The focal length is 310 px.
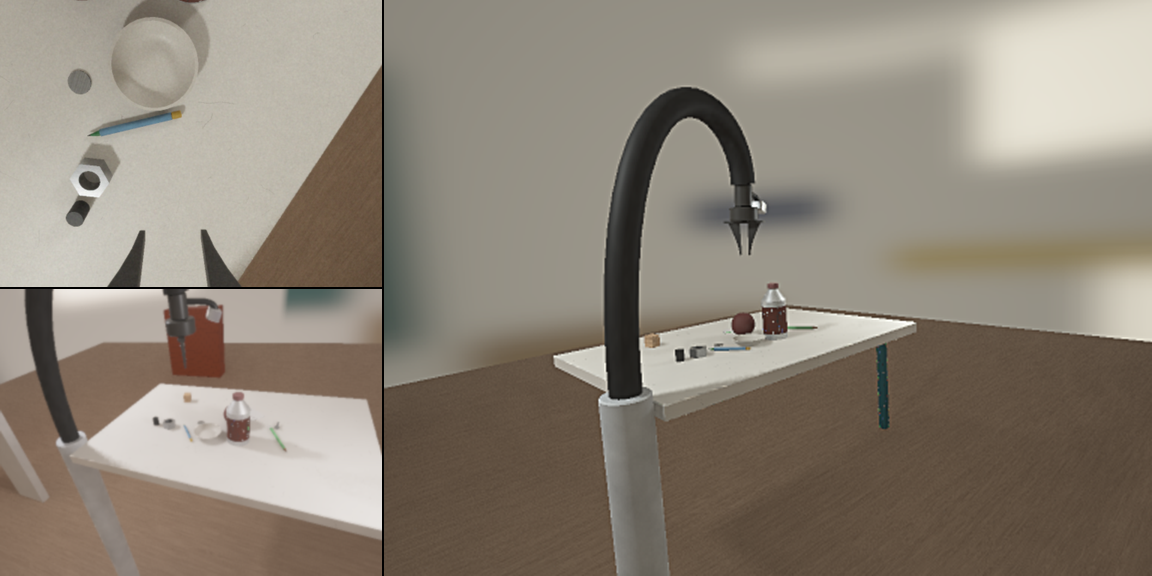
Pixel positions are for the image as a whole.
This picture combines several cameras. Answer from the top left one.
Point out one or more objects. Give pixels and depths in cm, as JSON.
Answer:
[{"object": "cylinder", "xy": [77, 213], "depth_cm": 34.9}, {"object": "coin", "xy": [79, 82], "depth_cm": 32.5}, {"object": "bowl", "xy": [153, 63], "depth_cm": 31.9}, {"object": "pen", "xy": [138, 124], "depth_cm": 33.5}, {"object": "nut", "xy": [87, 185], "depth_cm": 35.6}]

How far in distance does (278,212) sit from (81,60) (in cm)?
28.3

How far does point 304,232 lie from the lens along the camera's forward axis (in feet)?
4.744

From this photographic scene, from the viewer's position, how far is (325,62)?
12.87 inches

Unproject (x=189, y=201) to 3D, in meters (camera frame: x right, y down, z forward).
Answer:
(-0.002, 0.070, 0.376)

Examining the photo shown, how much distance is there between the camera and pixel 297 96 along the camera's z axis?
33.7 cm

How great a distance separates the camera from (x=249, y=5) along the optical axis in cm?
30.8

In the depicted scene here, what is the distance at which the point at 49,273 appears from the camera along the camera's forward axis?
40.9 cm

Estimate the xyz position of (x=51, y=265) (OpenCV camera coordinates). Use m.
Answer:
(-0.187, 0.163, 0.404)

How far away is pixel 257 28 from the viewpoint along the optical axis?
1.033 ft

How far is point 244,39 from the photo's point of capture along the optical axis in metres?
0.318

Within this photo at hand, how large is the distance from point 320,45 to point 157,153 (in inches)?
7.89

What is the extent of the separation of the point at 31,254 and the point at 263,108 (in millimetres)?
347

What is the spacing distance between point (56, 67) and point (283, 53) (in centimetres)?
23.2

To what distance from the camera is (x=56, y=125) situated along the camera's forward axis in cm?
34.2
